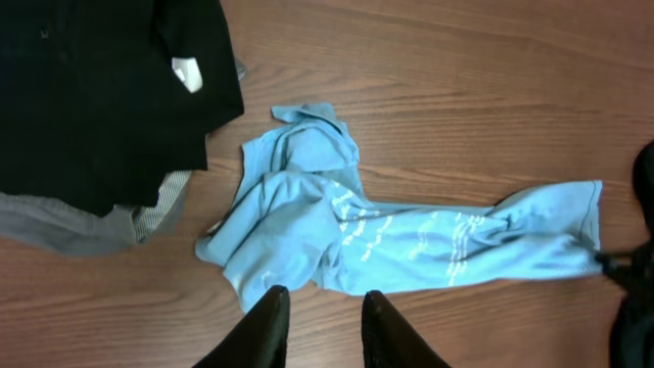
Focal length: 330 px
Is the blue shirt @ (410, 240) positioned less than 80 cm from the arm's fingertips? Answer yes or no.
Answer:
Yes
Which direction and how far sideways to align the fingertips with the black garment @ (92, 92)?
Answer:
Left by 18.5 cm
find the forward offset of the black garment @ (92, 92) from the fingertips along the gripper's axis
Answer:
About 19.2 cm
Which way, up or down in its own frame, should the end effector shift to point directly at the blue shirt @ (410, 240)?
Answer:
Down
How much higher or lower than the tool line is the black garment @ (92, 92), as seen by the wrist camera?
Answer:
Up by 2.4 cm
